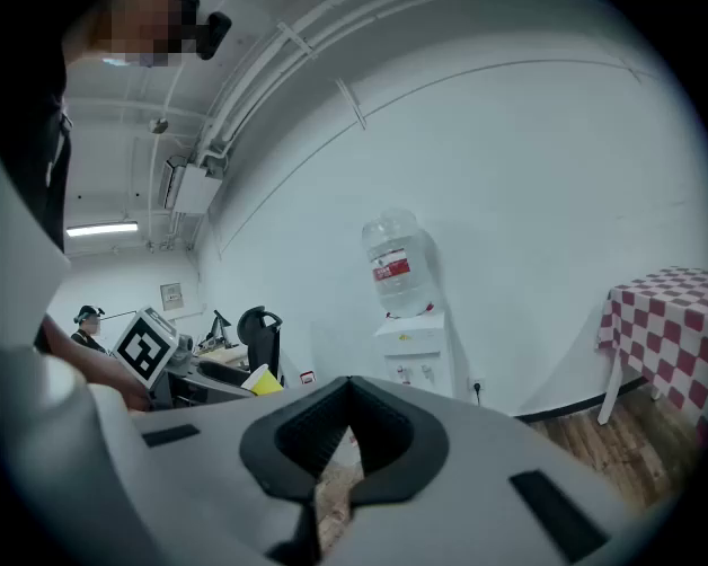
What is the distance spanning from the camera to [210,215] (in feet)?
6.562

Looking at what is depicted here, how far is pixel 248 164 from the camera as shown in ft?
4.690

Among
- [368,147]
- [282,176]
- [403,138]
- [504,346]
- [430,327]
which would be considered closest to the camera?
[430,327]

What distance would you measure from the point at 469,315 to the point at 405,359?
0.392m

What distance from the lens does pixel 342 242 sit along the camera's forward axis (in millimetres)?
1012

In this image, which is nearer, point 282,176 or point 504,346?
point 504,346

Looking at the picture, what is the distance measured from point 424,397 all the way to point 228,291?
2.445 metres

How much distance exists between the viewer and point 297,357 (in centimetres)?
136.0

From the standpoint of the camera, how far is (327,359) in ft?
3.900

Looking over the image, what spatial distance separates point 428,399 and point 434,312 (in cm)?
66.2

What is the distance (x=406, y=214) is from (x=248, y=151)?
194.8cm

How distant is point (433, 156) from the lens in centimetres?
70.1

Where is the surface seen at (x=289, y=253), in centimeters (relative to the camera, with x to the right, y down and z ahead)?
(-49.3, -22.9, 124.2)

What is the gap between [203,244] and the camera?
225.8 centimetres

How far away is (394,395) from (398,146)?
1083 mm

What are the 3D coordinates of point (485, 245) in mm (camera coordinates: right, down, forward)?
(596, -175, 656)

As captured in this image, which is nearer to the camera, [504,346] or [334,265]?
[504,346]

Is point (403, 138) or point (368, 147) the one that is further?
point (368, 147)

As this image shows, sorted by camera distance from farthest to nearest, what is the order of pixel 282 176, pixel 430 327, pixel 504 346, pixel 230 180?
pixel 230 180
pixel 282 176
pixel 504 346
pixel 430 327

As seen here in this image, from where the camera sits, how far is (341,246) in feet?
3.337

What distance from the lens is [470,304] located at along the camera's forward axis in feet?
2.355

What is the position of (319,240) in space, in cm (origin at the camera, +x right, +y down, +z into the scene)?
(-22.5, -27.8, 108.9)

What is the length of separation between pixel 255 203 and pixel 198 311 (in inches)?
102.27
